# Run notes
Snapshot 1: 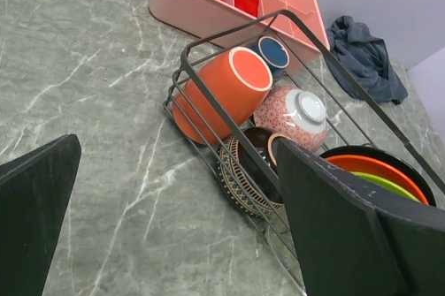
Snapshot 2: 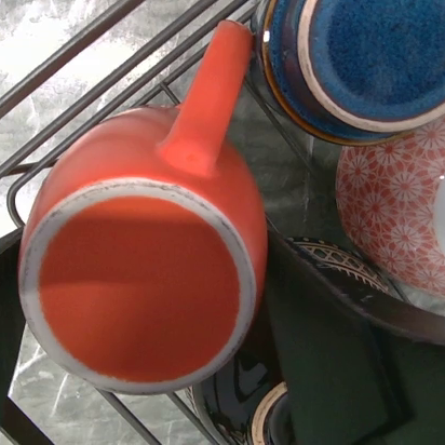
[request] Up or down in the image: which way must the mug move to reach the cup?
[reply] up
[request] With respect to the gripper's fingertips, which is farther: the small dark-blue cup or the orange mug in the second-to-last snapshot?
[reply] the small dark-blue cup
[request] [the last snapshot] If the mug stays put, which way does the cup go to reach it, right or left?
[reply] left
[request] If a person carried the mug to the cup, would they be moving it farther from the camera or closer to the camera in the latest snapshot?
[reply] farther
